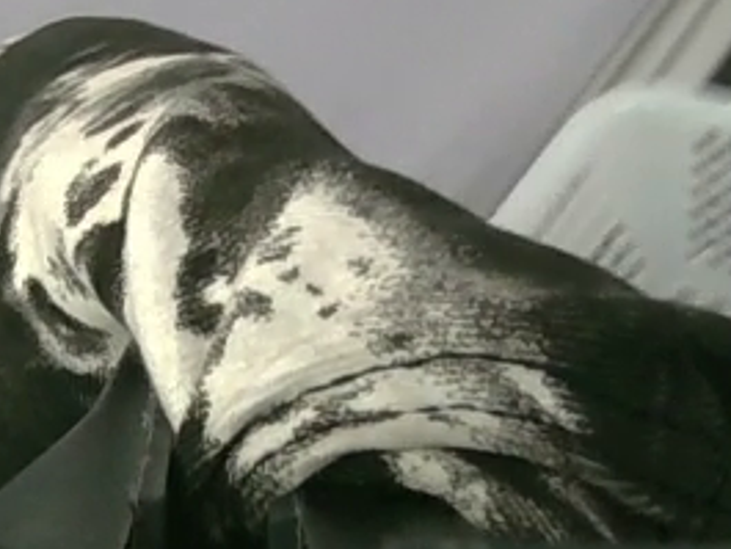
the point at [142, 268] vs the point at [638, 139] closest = point at [142, 268]
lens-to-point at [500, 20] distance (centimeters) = 60.6
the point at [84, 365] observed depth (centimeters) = 15.4
